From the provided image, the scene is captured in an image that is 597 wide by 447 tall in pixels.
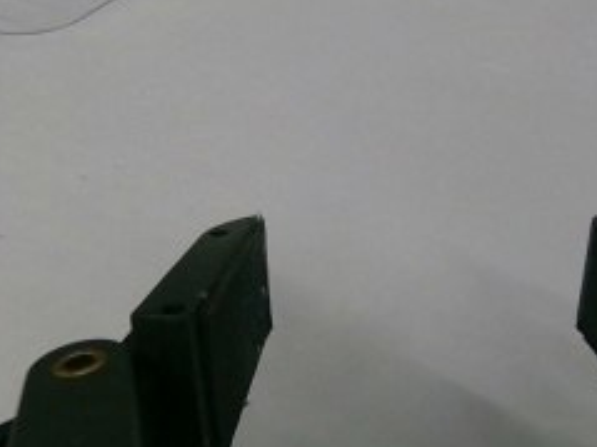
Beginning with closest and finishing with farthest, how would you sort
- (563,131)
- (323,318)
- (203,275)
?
(203,275) < (323,318) < (563,131)

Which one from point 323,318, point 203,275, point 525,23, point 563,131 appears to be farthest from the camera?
point 525,23

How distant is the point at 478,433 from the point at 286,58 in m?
0.185

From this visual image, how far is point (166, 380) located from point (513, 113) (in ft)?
0.659

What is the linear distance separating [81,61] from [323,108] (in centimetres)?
11.2

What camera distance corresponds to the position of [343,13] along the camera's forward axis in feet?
0.925

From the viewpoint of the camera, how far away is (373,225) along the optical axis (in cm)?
18.9

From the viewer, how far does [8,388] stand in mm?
159

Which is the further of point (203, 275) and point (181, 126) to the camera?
point (181, 126)

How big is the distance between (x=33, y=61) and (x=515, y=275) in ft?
0.737

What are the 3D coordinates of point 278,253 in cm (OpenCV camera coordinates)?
(-0.6, 1.0, 18.3)

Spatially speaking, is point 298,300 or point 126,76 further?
point 126,76

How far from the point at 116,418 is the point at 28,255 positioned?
0.146m

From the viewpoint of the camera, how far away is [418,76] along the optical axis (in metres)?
0.245

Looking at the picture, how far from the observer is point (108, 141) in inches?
8.79

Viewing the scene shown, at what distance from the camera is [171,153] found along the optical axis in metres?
0.217

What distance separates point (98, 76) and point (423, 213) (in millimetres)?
155

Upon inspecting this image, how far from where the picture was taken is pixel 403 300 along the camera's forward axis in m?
0.168

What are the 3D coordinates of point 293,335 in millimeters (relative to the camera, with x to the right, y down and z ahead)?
(-1, 33, 163)

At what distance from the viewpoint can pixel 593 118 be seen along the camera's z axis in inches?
8.73

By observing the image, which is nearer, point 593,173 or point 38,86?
point 593,173

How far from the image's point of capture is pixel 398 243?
0.602 ft

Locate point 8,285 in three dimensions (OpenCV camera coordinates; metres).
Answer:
(-0.088, 0.019, 0.181)
